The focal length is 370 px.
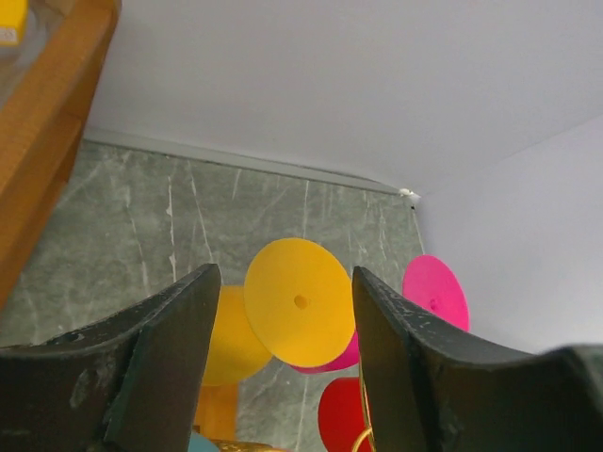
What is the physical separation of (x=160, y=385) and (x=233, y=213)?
1.707 feet

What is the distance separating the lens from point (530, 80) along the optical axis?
0.55m

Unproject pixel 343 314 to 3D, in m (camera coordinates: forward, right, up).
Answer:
(0.222, 0.026, -0.051)

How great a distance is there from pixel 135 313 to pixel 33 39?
0.683 feet

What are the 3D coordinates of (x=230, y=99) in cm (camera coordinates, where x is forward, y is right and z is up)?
(51.1, -9.7, 18.0)

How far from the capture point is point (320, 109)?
22.06 inches

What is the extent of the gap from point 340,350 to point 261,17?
0.35 meters

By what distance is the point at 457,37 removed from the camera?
0.45 meters

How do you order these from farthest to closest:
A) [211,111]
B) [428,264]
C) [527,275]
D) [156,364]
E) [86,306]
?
[527,275] > [211,111] > [86,306] > [428,264] > [156,364]

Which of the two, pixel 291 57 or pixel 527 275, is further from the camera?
pixel 527 275

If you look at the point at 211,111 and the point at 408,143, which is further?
the point at 408,143

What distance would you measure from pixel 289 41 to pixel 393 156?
38.4 cm

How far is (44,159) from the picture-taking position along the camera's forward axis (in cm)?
31.3

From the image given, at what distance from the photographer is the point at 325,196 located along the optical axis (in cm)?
74.4

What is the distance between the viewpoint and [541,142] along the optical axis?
746 millimetres

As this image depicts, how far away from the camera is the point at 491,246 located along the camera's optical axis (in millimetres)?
814

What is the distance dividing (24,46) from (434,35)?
41.9cm

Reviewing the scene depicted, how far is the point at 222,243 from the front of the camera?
0.57 m

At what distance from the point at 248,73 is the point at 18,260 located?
0.34 meters

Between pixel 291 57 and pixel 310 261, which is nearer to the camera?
pixel 310 261

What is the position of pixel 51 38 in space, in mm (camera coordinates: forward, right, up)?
(213, -146, 112)

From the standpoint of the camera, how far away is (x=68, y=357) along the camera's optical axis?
0.05 meters

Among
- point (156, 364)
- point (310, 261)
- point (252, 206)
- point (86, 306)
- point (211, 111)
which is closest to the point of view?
point (156, 364)
